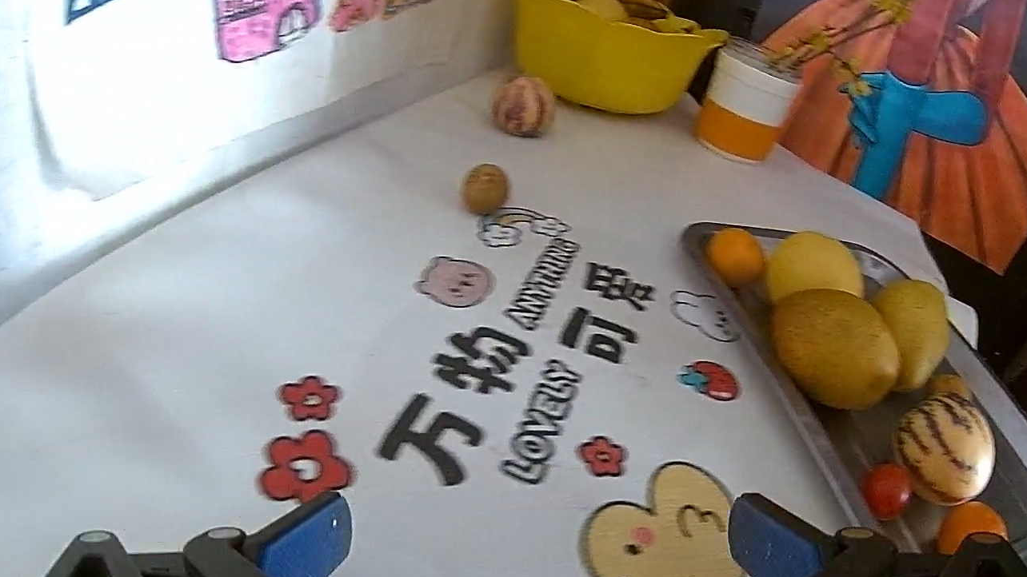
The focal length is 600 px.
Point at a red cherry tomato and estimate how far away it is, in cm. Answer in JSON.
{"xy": [888, 483], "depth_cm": 21.2}
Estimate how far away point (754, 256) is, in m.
0.315
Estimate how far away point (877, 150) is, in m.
0.770
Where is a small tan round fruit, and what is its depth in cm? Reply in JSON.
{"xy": [484, 191], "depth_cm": 31.3}
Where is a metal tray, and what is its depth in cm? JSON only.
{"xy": [1021, 501], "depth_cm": 24.4}
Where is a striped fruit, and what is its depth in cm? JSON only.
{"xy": [945, 447], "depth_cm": 20.8}
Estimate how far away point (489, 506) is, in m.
0.187
